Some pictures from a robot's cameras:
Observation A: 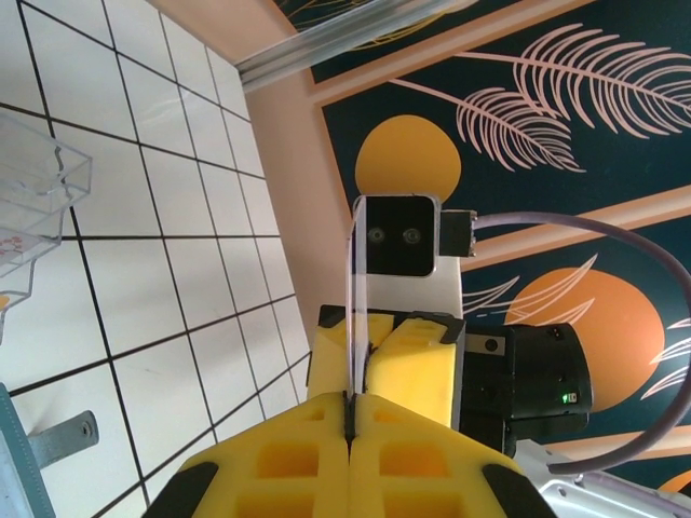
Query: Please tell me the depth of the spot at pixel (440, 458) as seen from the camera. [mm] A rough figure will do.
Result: about 68 millimeters
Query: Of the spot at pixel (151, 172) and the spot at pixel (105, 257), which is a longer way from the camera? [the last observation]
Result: the spot at pixel (151, 172)
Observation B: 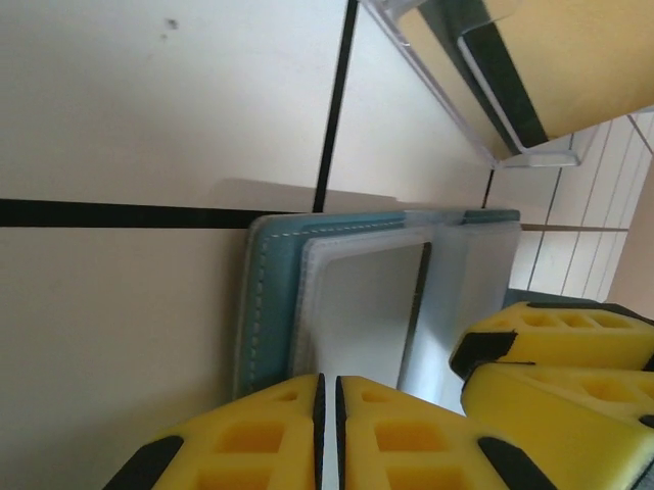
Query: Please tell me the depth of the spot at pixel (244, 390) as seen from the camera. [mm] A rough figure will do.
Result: about 87 millimeters
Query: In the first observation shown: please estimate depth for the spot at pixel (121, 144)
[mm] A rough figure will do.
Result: about 411 millimeters
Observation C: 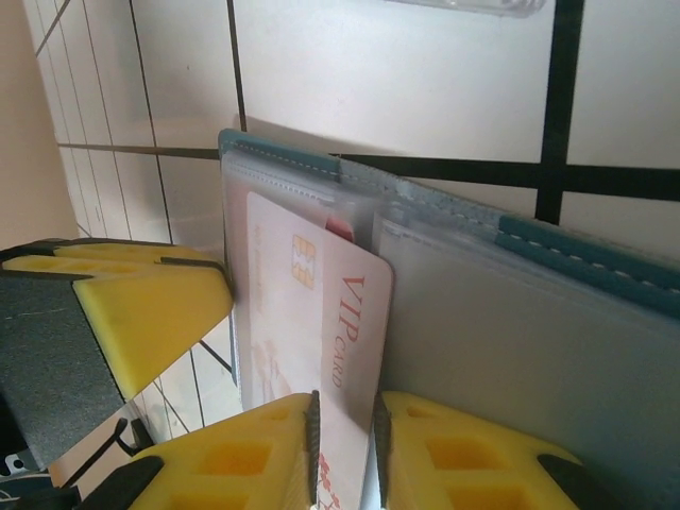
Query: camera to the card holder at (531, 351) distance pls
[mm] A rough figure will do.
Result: about 69 millimeters
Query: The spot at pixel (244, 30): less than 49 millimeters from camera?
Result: nope
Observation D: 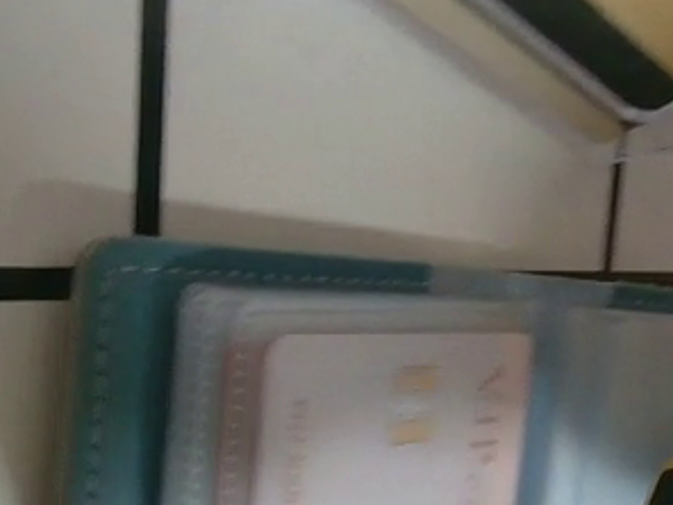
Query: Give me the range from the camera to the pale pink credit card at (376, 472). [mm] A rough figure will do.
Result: about 128 millimeters
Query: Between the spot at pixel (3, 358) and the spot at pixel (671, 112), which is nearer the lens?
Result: the spot at pixel (3, 358)
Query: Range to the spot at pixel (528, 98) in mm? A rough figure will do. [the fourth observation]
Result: about 158 millimeters
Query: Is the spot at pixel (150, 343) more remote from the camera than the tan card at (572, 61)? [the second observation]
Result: nope
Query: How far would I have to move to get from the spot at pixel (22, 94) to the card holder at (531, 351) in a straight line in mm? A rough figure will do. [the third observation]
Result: about 646 millimeters
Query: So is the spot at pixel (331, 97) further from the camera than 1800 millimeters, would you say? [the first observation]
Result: nope
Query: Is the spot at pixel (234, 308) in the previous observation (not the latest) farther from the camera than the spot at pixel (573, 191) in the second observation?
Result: nope
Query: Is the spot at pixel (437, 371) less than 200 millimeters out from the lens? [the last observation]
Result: yep
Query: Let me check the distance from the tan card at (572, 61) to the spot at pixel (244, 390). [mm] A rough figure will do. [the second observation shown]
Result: about 122 millimeters
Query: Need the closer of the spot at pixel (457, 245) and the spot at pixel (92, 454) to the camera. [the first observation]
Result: the spot at pixel (457, 245)
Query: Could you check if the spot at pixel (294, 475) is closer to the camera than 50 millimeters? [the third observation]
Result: nope
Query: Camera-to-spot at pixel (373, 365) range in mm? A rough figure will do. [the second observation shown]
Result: about 120 millimeters
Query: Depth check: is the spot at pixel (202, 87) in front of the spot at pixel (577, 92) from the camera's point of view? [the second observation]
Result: yep
